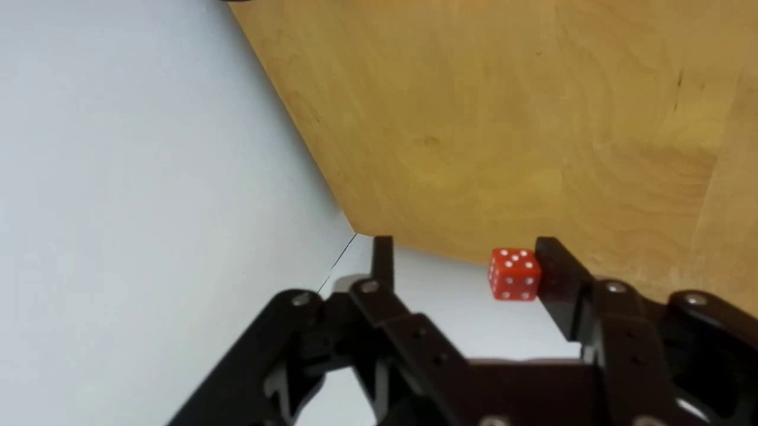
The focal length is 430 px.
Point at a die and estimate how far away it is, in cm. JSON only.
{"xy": [514, 274], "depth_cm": 15.5}
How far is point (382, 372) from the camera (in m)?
0.102
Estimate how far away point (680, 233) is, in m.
0.343
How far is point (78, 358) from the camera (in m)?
0.404
